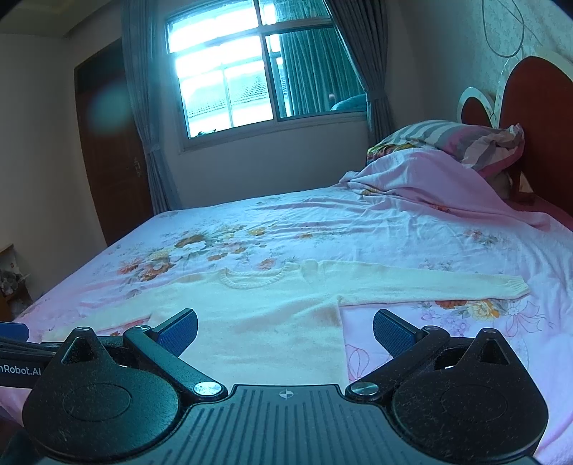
Need the camera-distance difference: the point at (338, 175) minus the point at (477, 190). Reply in plain English.
=> by 1353 mm
How far off is the point at (477, 190) from the point at (136, 215)? Reply in plain English.
=> I'd say 2673 mm.
I want to know how far the point at (247, 391) is from the point at (448, 52). Reply in plain English.
=> Roughly 1968 mm.
Along the viewing direction, how far away is the point at (136, 215)? Reply in plain English.
=> About 2342 mm.
Is the point at (406, 158) set back farther from the camera than the point at (247, 391)?
=> Yes
So how far away from us is the point at (448, 52) in this picture? Reply in plain English.
=> It's roughly 1123 mm from the lens.
Find the distance between the point at (75, 220) and the camera. Reply in plain English.
=> Maybe 2178 mm.
